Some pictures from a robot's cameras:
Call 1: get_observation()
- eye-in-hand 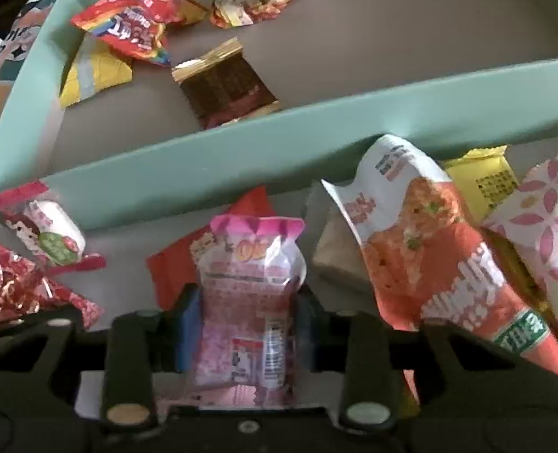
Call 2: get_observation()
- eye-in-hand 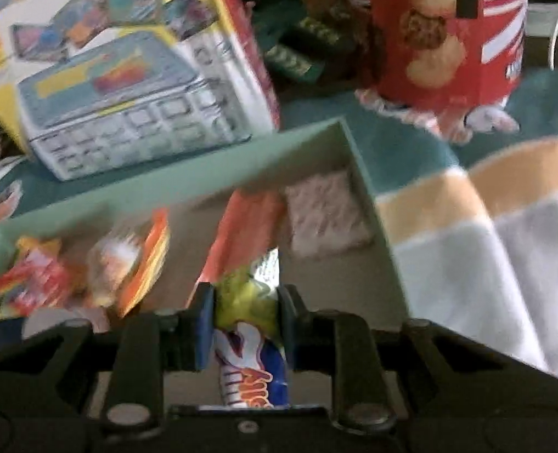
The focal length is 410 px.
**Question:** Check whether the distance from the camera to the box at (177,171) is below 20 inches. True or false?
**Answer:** true

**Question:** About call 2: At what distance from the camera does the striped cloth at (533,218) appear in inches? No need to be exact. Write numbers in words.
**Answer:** eleven inches

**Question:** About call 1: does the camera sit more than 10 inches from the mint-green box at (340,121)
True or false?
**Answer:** false

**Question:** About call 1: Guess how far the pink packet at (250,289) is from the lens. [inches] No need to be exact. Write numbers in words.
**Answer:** five inches

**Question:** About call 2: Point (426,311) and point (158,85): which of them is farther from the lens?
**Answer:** point (158,85)

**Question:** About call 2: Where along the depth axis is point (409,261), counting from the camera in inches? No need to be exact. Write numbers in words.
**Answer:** eleven inches

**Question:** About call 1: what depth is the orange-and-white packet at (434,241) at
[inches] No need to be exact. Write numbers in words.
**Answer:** six inches

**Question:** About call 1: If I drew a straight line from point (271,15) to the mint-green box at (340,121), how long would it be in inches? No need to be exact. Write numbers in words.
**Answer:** six inches

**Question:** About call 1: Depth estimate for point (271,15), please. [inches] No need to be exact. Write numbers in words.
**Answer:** eleven inches

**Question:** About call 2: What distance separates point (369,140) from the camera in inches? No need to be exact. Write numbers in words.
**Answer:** fifteen inches

